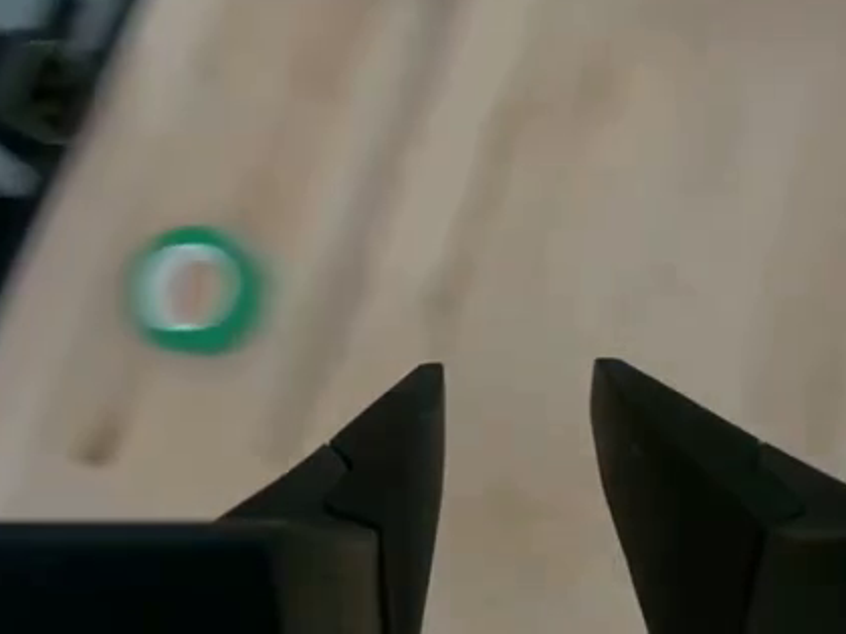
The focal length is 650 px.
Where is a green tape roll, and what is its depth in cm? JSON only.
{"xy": [204, 330], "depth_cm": 30.3}
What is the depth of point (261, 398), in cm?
31.9
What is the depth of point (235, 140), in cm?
35.1
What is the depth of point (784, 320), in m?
0.301
